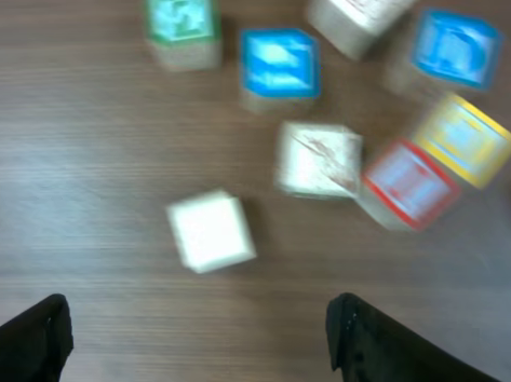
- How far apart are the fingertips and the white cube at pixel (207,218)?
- Approx. 76 mm.
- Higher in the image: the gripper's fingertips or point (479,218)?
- Point (479,218).
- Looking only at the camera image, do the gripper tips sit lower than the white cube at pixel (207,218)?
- Yes.
